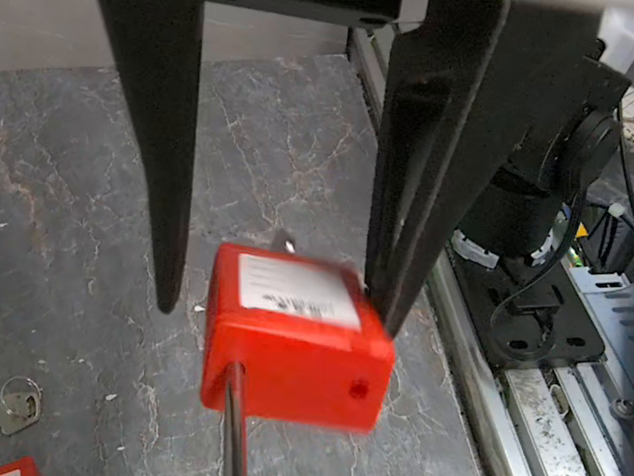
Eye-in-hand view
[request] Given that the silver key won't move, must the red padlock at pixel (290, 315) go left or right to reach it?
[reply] Left.
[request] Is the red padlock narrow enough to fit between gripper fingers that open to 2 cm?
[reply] No.
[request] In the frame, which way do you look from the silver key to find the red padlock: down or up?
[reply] Up.
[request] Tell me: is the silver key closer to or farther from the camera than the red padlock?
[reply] Farther.
